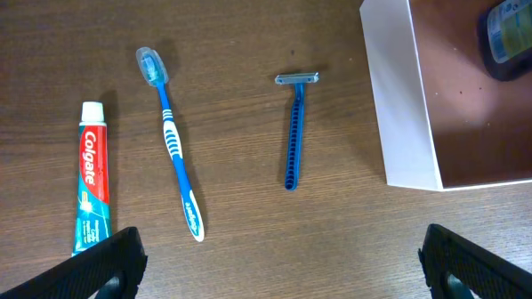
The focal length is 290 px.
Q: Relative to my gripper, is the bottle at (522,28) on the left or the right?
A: right
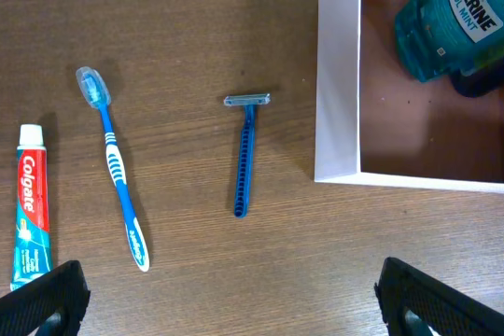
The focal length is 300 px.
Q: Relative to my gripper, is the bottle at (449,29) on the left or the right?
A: right
